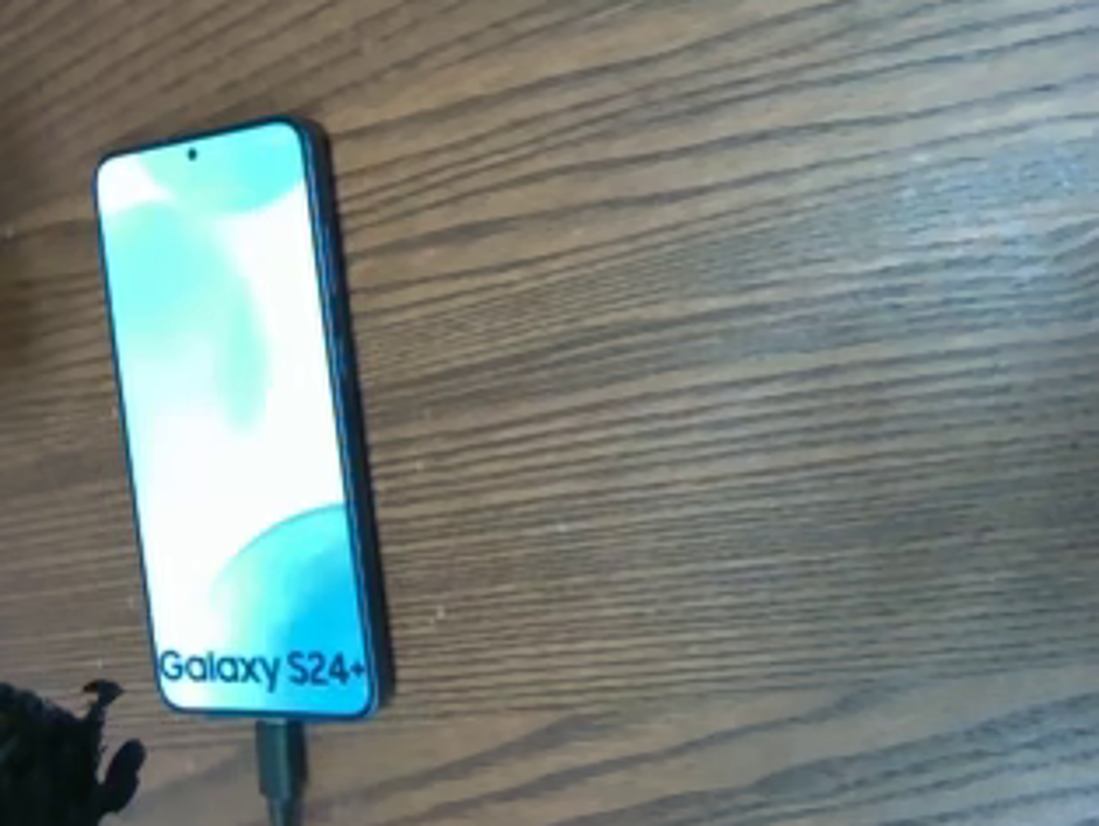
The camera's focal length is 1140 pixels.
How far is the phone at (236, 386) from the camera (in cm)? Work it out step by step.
Physical size ~ 15.5 cm
Edge pixels: (206, 134), (276, 714)
Size in pixels = sqrt((276 - 206)**2 + (714 - 134)**2) = 584 px
Depth = focal length * physical size / size in pixels = 1140 * 15.5 / 584 = 30.3 cm
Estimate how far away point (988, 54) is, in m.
0.237
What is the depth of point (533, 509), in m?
0.281
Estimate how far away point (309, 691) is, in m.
0.297
